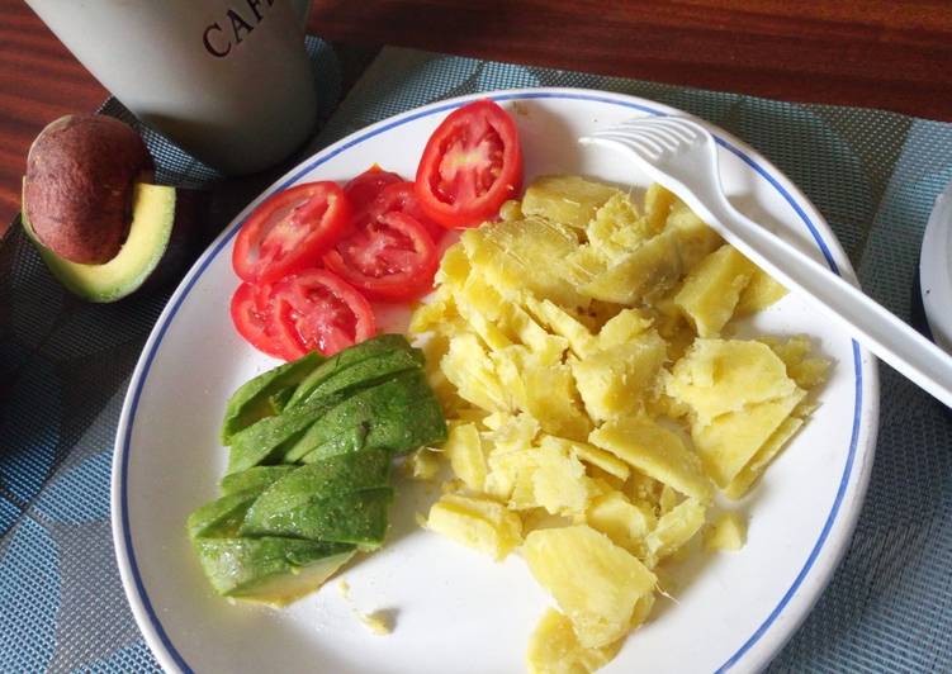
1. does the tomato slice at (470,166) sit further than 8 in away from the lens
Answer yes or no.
yes
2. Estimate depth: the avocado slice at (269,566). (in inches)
It's roughly 15.9 in from the lens.
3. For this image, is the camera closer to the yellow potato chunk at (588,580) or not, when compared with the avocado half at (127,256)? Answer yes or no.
yes
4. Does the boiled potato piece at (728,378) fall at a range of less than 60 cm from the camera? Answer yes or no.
yes
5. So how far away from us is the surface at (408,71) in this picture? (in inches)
The camera is 22.7 in from the surface at (408,71).
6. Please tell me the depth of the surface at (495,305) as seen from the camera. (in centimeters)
I'd say 43.6 cm.
